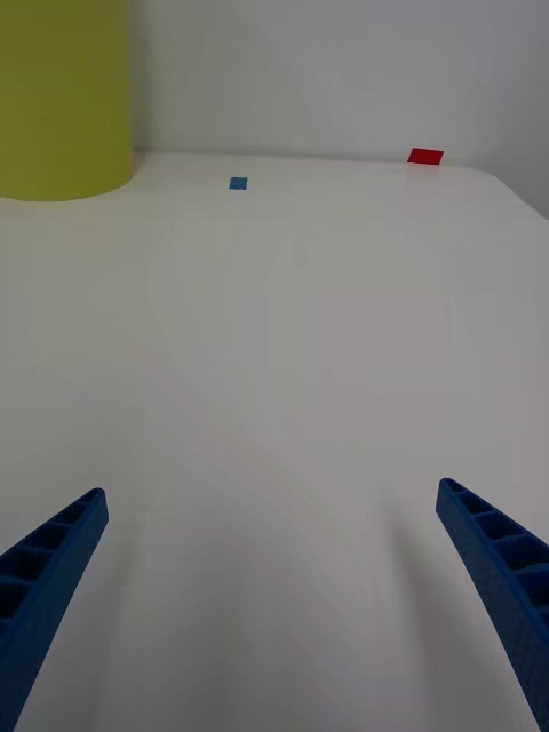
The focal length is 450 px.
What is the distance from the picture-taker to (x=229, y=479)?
206 millimetres

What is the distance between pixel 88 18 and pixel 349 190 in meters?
0.290

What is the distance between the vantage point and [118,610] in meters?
0.161

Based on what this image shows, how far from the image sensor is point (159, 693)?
0.143 m

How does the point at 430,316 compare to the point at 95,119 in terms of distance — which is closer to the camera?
the point at 430,316

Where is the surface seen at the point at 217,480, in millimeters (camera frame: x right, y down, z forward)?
(-24, 51, 205)

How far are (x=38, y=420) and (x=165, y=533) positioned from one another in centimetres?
9.4

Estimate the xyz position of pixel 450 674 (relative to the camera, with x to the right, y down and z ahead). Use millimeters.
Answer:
(62, 105, 152)

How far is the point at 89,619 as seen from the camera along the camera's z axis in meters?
0.158

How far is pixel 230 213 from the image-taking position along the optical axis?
1.440ft

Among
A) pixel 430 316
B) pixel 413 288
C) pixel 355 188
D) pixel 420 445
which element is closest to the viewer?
pixel 420 445

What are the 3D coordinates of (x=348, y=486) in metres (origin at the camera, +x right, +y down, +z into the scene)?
(0.036, 0.054, 0.208)

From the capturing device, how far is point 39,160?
16.09 inches

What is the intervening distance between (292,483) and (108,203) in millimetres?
361

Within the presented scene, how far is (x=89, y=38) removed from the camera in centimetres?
36.9

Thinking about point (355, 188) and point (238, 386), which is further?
point (355, 188)

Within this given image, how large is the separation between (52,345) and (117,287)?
7.4cm

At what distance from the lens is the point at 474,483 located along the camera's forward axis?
8.39 inches

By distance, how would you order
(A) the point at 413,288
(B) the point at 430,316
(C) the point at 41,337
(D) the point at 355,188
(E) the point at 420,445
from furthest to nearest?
(D) the point at 355,188, (A) the point at 413,288, (B) the point at 430,316, (C) the point at 41,337, (E) the point at 420,445

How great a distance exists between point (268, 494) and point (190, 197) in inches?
14.20

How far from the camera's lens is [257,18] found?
1.601ft

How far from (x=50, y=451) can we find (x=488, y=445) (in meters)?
0.218

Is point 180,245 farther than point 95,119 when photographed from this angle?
No
